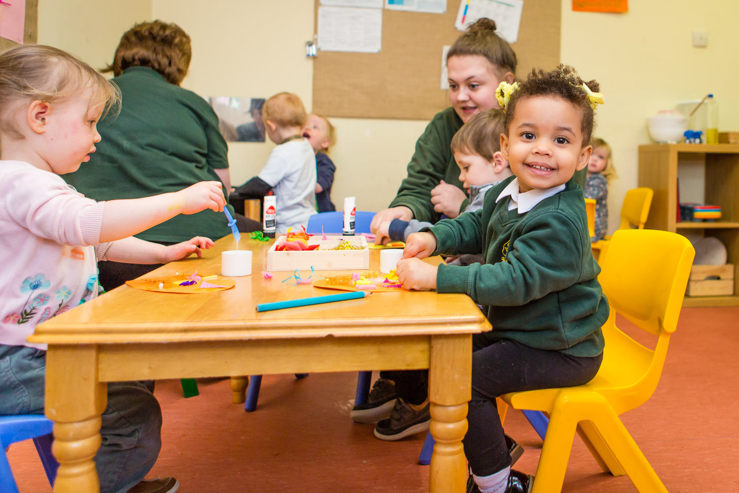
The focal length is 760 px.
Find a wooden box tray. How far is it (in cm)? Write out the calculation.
Location: (320, 256)
Endpoints: (267, 259), (369, 253)
Apparent span = sqrt((369 - 267)^2 + (259 - 253)^2) = 102 px
Real span: about 22.1 cm
Depth = focal length * real span / apparent span = 760 * 22.1 / 102 = 164.7 cm
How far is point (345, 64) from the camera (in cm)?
384.0
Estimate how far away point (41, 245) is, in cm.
149.7
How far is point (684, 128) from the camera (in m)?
4.060
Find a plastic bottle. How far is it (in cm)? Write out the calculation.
Location: (711, 120)
Endpoints: (711, 94), (712, 143)
Apparent span = sqrt((712 - 711)^2 + (143 - 94)^2) = 49 px
Real span: about 26.4 cm
Depth = focal length * real span / apparent span = 760 * 26.4 / 49 = 409.5 cm
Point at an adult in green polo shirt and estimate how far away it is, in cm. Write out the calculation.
Location: (157, 140)
Endpoints: (154, 267), (157, 21)
Apparent span = sqrt((157 - 154)^2 + (267 - 21)^2) = 246 px
Real span: about 72.1 cm
Depth = focal length * real span / apparent span = 760 * 72.1 / 246 = 222.7 cm
